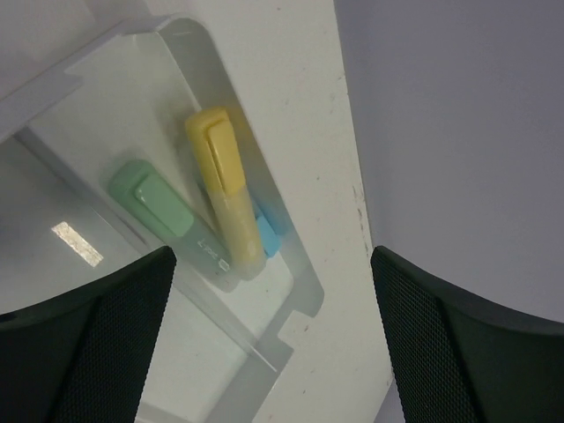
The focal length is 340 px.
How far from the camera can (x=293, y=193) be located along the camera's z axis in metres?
0.299

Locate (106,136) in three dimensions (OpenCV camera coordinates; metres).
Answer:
(-0.084, -0.036, 0.158)

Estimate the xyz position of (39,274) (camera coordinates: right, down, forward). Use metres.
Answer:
(-0.111, 0.027, 0.152)

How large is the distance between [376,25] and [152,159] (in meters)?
0.232

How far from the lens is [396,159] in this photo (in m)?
0.396

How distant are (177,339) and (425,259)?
15.32 inches

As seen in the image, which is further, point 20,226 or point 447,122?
point 447,122

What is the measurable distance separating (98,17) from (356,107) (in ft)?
0.868

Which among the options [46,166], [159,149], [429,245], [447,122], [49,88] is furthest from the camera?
[429,245]

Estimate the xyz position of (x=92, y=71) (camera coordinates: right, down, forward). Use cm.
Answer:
(-8.5, -6.2, 14.8)

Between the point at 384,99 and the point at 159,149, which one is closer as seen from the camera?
the point at 159,149

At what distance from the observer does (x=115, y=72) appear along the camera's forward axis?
0.508 ft

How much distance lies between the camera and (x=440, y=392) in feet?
0.301

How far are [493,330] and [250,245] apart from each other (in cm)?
17.4

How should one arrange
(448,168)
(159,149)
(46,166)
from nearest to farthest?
(46,166) < (159,149) < (448,168)

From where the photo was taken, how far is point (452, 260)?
18.46 inches

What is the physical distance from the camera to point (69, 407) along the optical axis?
7.9 centimetres

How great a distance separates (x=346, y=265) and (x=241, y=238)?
0.243m

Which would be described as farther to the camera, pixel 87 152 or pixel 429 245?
pixel 429 245

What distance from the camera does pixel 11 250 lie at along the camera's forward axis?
14.1 cm

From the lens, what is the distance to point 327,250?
1.258ft

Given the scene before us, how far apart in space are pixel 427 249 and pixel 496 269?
0.087 m

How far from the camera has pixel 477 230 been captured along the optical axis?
40.3cm
